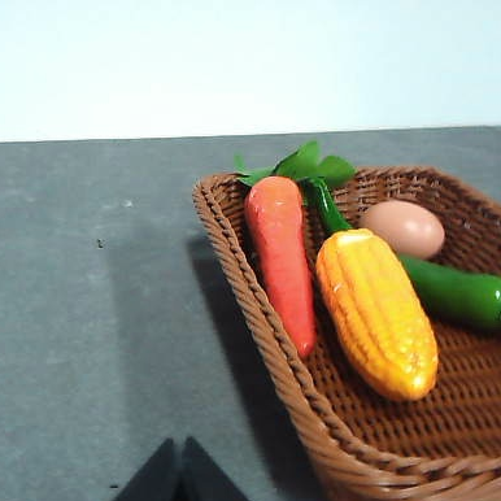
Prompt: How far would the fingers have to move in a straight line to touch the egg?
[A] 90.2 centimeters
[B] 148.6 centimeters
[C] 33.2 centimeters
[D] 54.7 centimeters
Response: [C]

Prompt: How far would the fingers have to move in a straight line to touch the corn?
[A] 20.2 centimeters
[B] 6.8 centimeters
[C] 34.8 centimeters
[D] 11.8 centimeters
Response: [A]

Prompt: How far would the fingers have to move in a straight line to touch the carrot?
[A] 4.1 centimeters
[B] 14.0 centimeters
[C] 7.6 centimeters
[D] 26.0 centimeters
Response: [D]

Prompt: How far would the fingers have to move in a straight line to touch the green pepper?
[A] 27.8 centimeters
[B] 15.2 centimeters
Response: [A]

